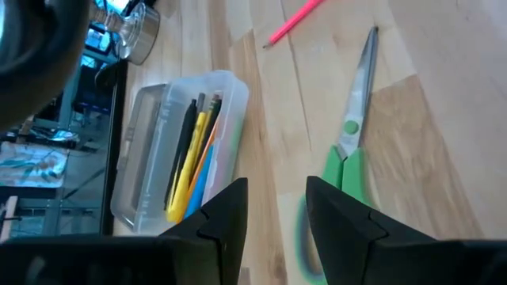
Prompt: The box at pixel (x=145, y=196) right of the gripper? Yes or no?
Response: no

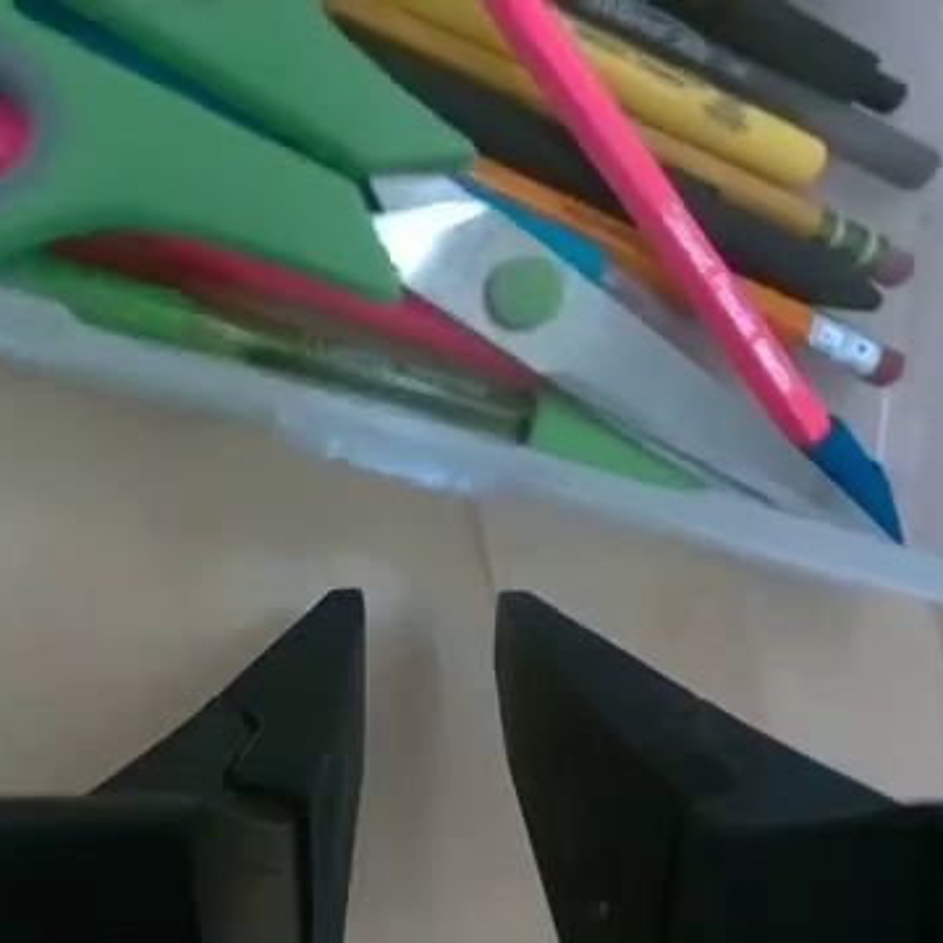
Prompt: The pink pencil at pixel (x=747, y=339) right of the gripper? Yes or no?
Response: yes

